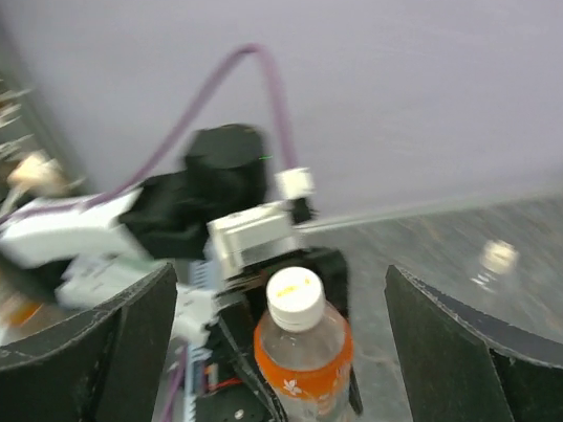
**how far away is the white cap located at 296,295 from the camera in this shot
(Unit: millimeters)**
213mm.

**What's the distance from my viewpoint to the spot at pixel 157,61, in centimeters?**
62.0cm.

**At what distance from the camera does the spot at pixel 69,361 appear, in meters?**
About 0.075m.

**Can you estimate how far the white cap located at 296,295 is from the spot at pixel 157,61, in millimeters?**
About 525mm apart.

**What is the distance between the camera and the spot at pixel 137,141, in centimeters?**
It's 71.2cm away.

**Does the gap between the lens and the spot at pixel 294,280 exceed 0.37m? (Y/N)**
N

